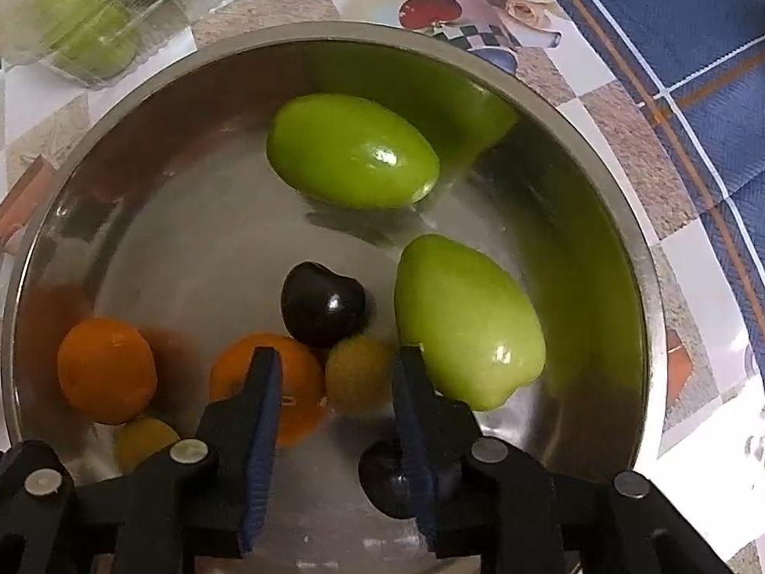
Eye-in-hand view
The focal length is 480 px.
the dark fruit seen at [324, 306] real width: 1.2 inches
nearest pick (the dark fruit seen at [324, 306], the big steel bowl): the dark fruit
